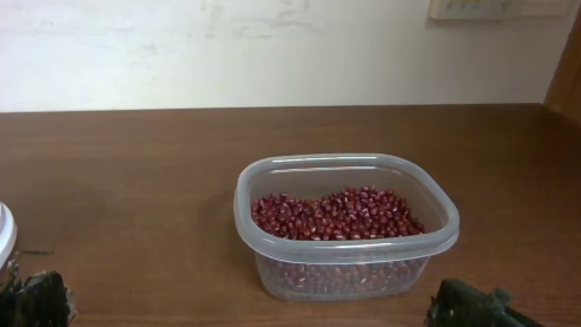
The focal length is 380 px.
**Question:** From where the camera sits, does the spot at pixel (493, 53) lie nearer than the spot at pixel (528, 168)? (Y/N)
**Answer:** N

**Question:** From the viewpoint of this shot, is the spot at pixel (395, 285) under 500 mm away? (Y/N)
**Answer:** Y

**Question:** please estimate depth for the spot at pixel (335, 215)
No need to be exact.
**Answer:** Around 331 mm

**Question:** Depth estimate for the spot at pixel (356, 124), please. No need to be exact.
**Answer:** Around 592 mm

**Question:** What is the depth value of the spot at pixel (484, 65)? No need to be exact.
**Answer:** Around 661 mm

